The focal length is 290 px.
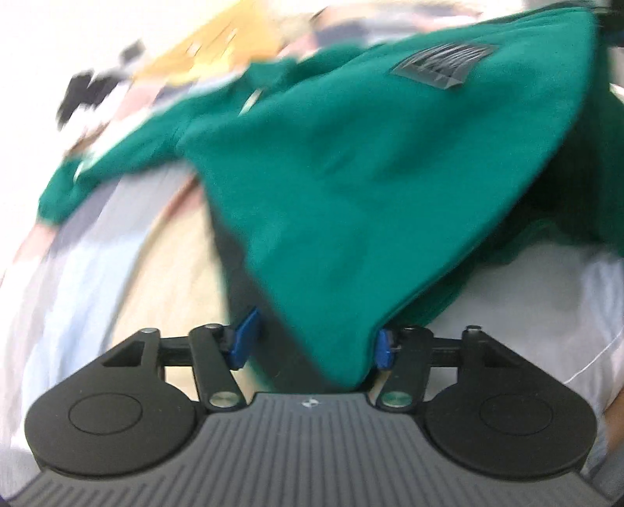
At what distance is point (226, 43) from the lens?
0.85 metres

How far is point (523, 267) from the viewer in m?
0.16

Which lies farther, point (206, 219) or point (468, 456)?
point (206, 219)

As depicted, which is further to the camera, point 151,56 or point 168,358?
point 151,56

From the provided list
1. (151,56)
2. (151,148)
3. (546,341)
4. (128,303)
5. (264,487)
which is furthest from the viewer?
(151,56)

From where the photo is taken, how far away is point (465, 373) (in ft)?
0.22

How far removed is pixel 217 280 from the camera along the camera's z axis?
212 millimetres

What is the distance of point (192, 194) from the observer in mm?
309

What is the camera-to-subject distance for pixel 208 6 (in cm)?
85.2

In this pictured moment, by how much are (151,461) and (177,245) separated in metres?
0.24

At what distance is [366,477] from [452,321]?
0.13m

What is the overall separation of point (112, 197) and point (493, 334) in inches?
19.51

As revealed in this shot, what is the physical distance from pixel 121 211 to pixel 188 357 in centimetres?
33.7

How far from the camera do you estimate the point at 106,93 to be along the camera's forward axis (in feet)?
3.21

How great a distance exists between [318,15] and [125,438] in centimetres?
128.3

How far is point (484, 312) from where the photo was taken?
15.0 centimetres

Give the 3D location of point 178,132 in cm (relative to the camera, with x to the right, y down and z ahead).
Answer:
(-20.4, -17.1, 38.1)

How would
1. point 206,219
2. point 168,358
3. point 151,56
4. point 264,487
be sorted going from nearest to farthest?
point 264,487 < point 168,358 < point 206,219 < point 151,56

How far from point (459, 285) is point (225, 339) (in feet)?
0.45

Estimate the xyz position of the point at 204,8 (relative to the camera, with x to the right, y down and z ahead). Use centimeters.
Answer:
(-46.3, -100.7, 85.7)

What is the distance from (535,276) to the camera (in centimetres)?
15.5

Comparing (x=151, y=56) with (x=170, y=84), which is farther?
(x=151, y=56)

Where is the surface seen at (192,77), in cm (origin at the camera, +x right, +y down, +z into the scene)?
(-41.9, -58.3, 82.4)
